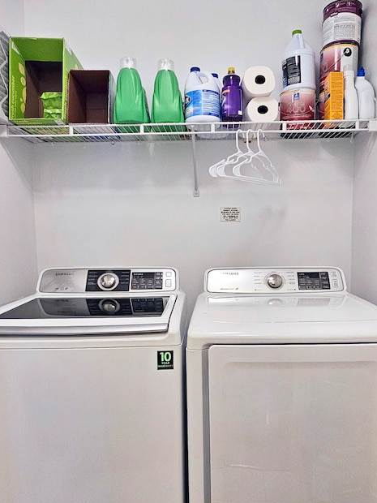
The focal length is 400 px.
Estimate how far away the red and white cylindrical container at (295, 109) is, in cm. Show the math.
Opposite edges: (298, 88), (298, 130)
True size ≈ 19.2 cm
Apparent size = 130 − 88 = 42 px
Depth = focal length × true size ÷ apparent size = 400 × 19.2 ÷ 42 = 182.9 cm
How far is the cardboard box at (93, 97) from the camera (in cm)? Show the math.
Opposite edges: (90, 69), (90, 124)
True size ≈ 26.4 cm
Apparent size = 124 − 69 = 55 px
Depth = focal length × true size ÷ apparent size = 400 × 26.4 ÷ 55 = 192.0 cm
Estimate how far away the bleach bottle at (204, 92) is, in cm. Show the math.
Opposite edges: (197, 67), (197, 123)
True size ≈ 24.4 cm
Apparent size = 123 − 67 = 56 px
Depth = focal length × true size ÷ apparent size = 400 × 24.4 ÷ 56 = 174.3 cm
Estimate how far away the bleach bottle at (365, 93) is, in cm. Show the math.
Opposite edges: (361, 66), (367, 120)
True size ≈ 24.2 cm
Apparent size = √((367 − 361)² + (120 − 66)²) = 54 px
Depth = focal length × true size ÷ apparent size = 400 × 24.2 ÷ 54 = 179.3 cm
